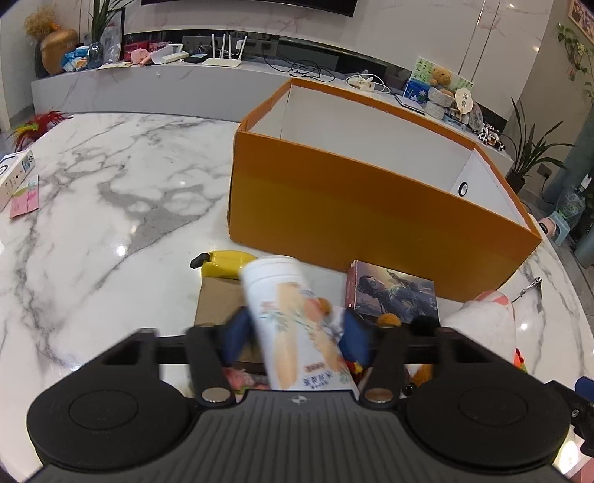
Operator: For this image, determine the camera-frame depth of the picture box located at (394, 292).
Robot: 0.234 m
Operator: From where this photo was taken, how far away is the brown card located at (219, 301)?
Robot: 0.172 m
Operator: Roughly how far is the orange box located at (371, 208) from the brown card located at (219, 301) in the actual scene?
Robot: 0.132 m
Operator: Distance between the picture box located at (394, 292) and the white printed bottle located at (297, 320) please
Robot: 0.128 m
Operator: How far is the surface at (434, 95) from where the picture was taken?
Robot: 1.229 m
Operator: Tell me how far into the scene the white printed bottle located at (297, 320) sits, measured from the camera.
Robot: 0.139 m
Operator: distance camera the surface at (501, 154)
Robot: 1.269 m
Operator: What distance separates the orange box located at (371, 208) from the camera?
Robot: 0.210 m
